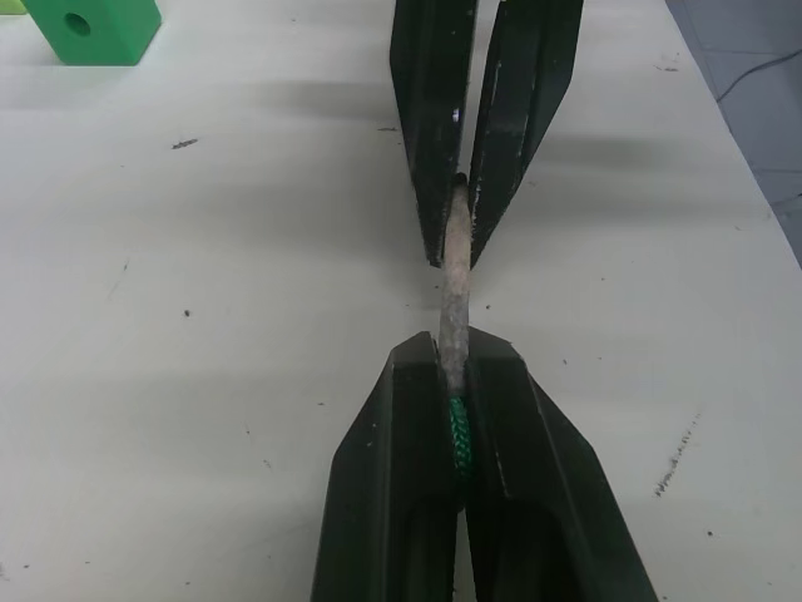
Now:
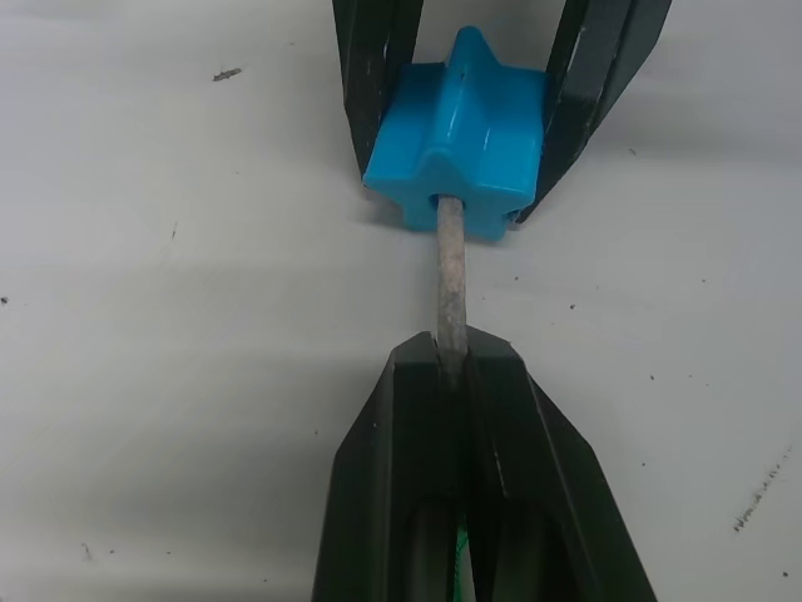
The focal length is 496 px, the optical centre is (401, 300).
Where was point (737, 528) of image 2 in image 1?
[658, 493]
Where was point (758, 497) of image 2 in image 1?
[675, 462]
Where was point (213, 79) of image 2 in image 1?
[172, 148]
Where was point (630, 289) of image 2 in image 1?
[541, 290]
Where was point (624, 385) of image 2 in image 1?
[541, 371]
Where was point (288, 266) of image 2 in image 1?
[231, 290]
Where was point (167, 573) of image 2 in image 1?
[87, 584]
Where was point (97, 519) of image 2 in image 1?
[18, 535]
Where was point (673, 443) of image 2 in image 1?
[591, 419]
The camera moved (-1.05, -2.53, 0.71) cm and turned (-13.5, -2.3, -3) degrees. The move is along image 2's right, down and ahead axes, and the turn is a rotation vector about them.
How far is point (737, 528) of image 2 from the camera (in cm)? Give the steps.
Same point in image 1: (658, 493)
Lens distortion: small
Without the rotation = (658, 493) rotated by (13.5, 2.3, 3) degrees = (659, 383)
Shift in y = 383 − 528 = -145 px
Pixels from centre = 383 − 300 = 83 px
Depth = (focal length × move down − pixels from centre × move ahead) ÷ shift = (496 × (-2.53) − 83 × 0.71) ÷ (-145) = (-1254.88 − 58.93) ÷ (-145) = -1313.81 ÷ (-145) = 9.1 cm
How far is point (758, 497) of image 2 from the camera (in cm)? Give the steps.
Same point in image 1: (675, 462)
Lens distortion: small
Without the rotation = (675, 462) rotated by (13.5, 2.3, 3) degrees = (681, 356)
Shift in y = 356 − 497 = -141 px
Pixels from centre = 356 − 300 = 56 px
Depth = (focal length × move down − pixels from centre × move ahead) ÷ shift = (496 × (-2.53) − 56 × 0.71) ÷ (-141) = (-1254.88 − 39.76) ÷ (-141) = -1294.64 ÷ (-141) = 9.2 cm
